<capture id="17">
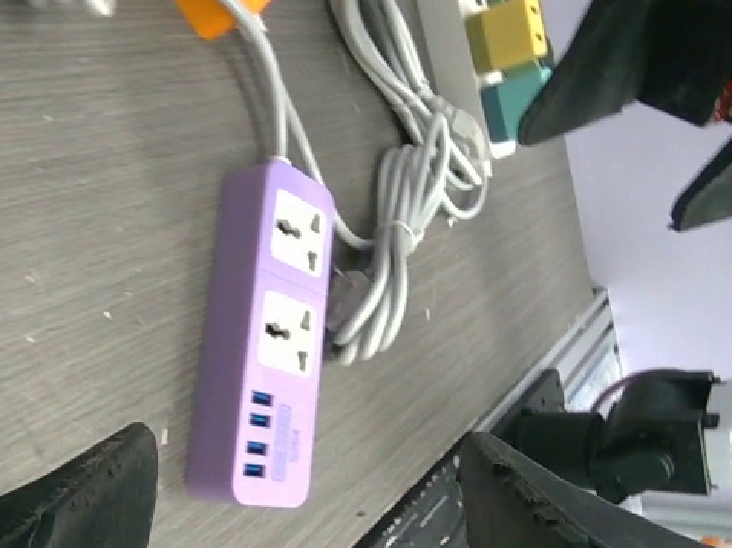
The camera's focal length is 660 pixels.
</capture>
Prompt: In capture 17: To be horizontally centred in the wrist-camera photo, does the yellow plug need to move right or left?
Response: left

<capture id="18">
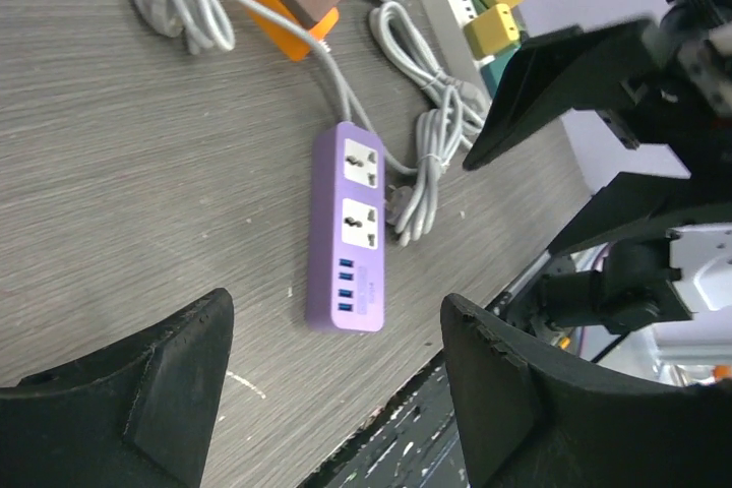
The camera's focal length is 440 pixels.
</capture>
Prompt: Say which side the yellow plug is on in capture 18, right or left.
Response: right

